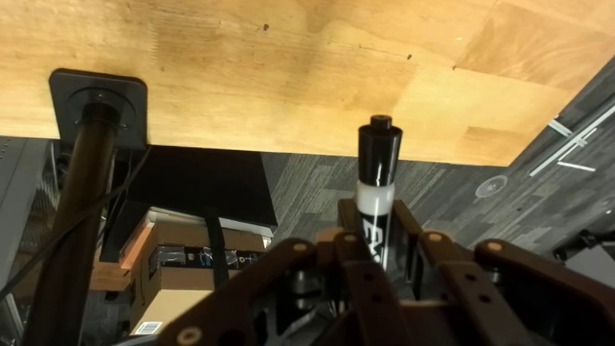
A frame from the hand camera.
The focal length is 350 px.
Question: Is the spot at x=210, y=174 more than 90 in from where the picture was taken?
Answer: No.

Question: How far is it from the spot at x=437, y=57 over to the spot at x=225, y=85? Tell me briefly.
Answer: Roughly 9.2 in in a straight line.

Question: Could you estimate how far the spot at x=273, y=216 is from the camera? Tell me briefly.
Answer: Roughly 49.1 in.

Question: Determine the additional camera distance of the spot at x=600, y=253 over the spot at x=225, y=85. Tell me briefly.
Answer: Something like 123.9 in.

Question: The spot at x=218, y=145 is it farther from camera than the spot at x=478, y=272?
Answer: Yes.

Question: Tell me the distance from the viewpoint to the spot at x=437, y=57. Tell me briefly.
Answer: The spot at x=437, y=57 sits about 15.4 in away.

Question: How far is the spot at x=600, y=253 from the spot at x=273, y=216? Tell me briefly.
Answer: Close to 150.2 in.

